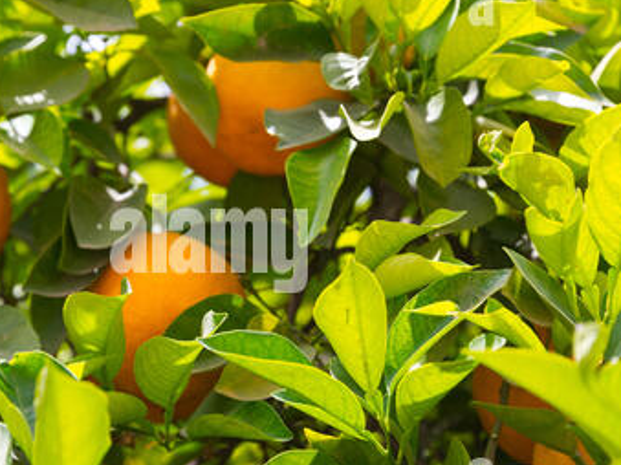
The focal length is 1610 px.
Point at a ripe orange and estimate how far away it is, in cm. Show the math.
Location: (165, 308)
Opposite edges: (158, 420), (169, 233)
Span in pixels = sqrt((169 - 158)^2 + (420 - 233)^2) = 187 px
Physical span ≈ 8.5 cm
Distance from the camera = focal length * physical span / span in pixels = 1610 * 8.5 / 187 = 73.2 cm
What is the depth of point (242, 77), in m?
0.78
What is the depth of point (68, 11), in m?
0.76
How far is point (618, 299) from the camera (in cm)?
57.3
